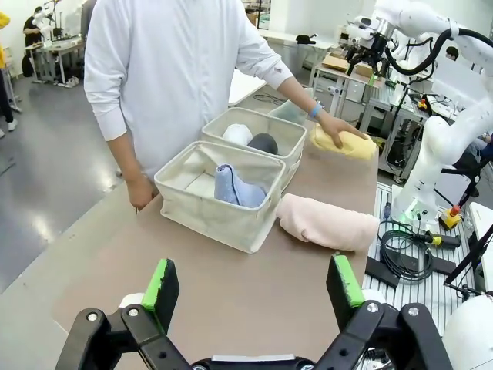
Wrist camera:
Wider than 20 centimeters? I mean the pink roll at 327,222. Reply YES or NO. NO
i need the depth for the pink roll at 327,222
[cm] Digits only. 64
